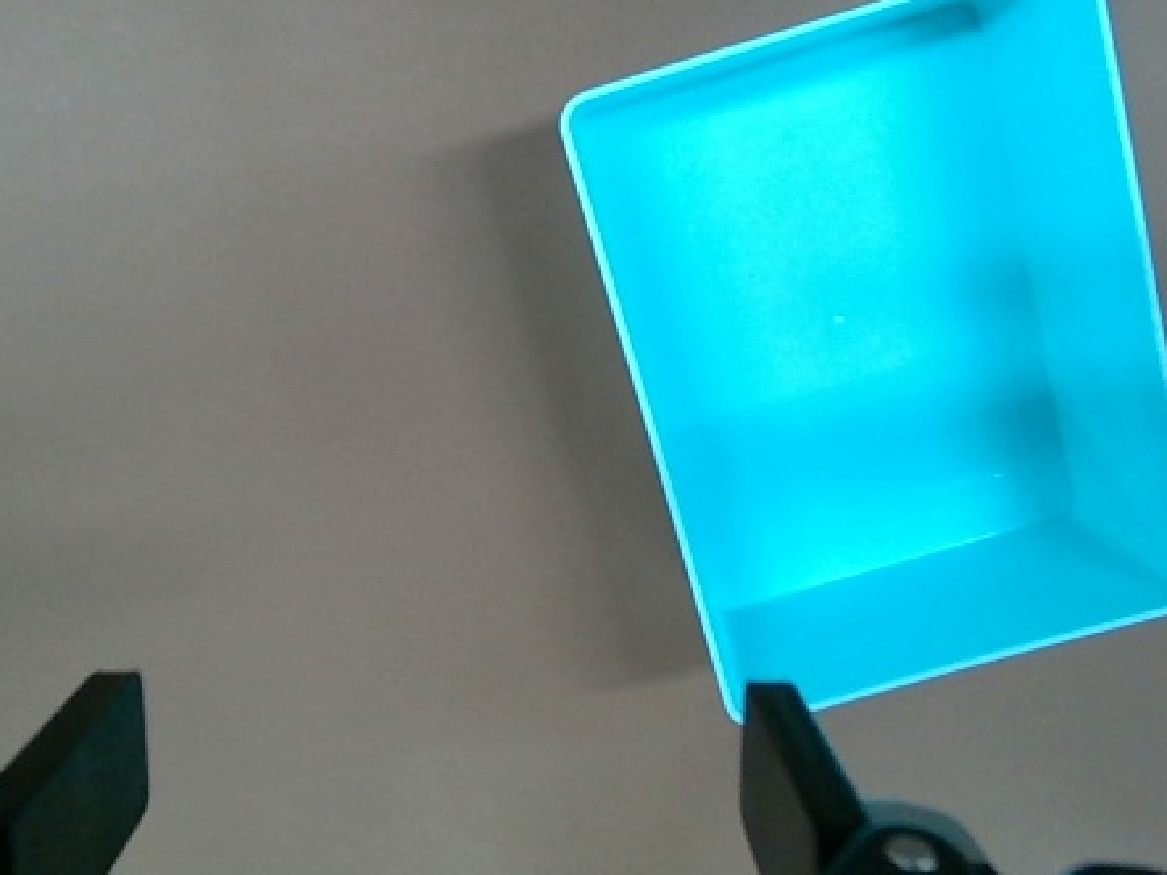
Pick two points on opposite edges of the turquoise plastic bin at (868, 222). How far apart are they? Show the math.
True size ≈ 25.5 cm
Edges: (644, 414), (1148, 270)
Size in the image = √((1148 - 644)² + (414 - 270)²) = 524 px
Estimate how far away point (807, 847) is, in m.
0.115
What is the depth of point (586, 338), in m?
0.568
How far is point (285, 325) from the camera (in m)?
0.566
